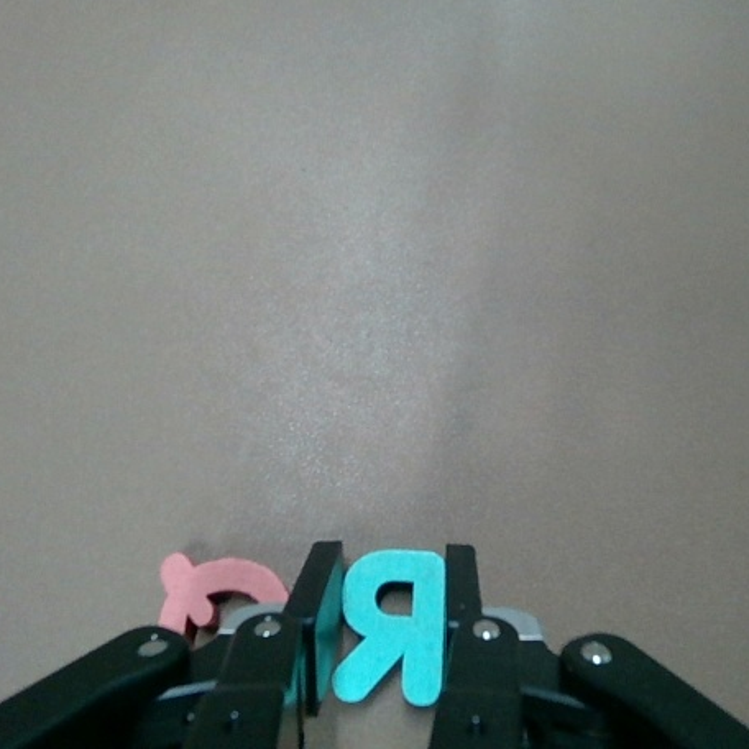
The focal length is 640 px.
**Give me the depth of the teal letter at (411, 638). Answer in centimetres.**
The z-distance from the camera to the teal letter at (411, 638) is 15 centimetres.

